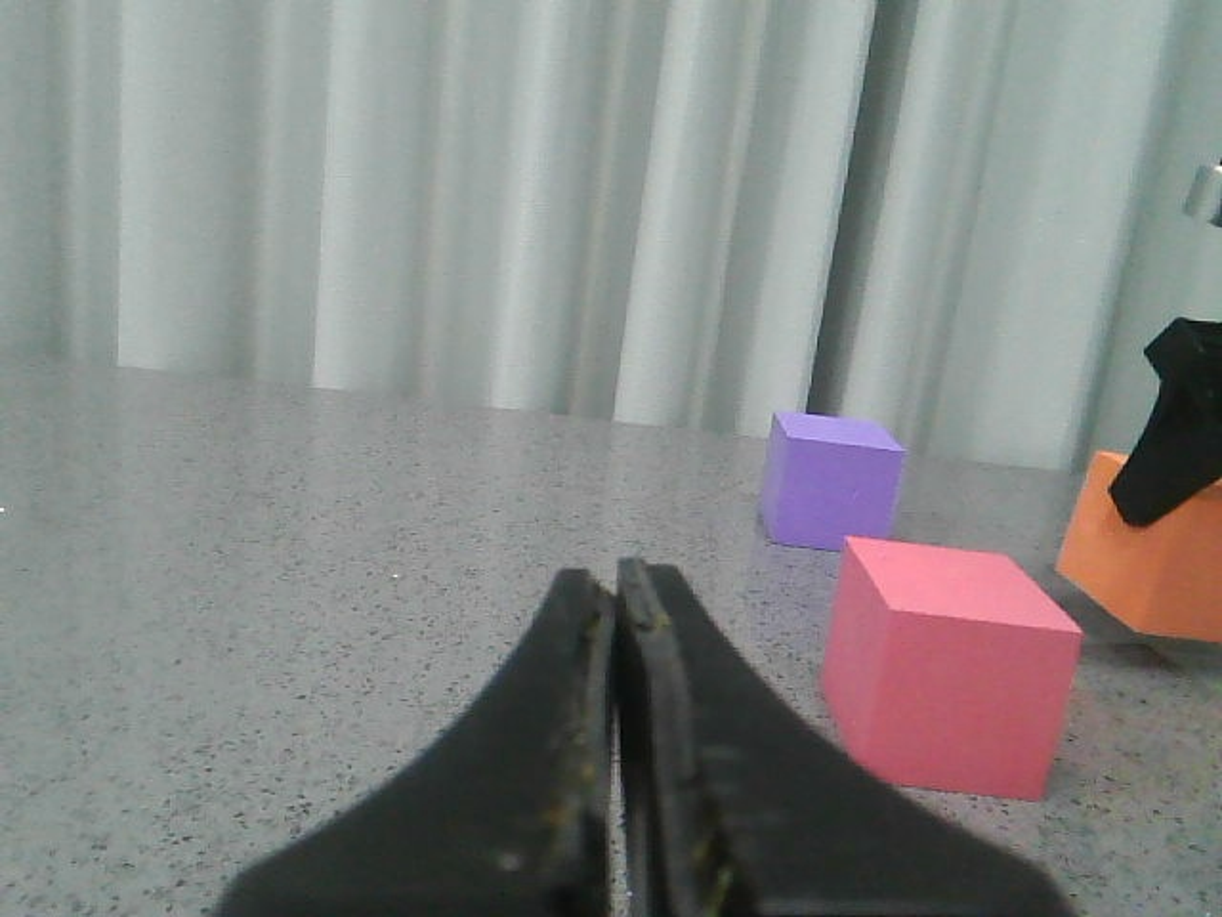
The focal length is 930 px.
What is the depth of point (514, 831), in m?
0.061
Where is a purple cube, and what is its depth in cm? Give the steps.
Position in the image: (833, 469)
Endpoints: (822, 547), (840, 419)
Size in pixels = √((840 - 822)² + (547 - 419)²) = 129 px
Actual size ≈ 7.4 cm
Depth = focal length · actual size / size in pixels = 930 · 7.4 / 129 = 53.3 cm
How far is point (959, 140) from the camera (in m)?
0.687
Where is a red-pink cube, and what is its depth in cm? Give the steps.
Position in the image: (951, 654)
Endpoints: (827, 648), (1070, 689)
Size in pixels = √((1070 - 827)² + (689 - 648)²) = 246 px
Actual size ≈ 8.1 cm
Depth = focal length · actual size / size in pixels = 930 · 8.1 / 246 = 30.6 cm
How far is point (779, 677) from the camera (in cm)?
36.2
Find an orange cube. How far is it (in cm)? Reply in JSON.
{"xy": [1156, 574], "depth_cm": 40.1}
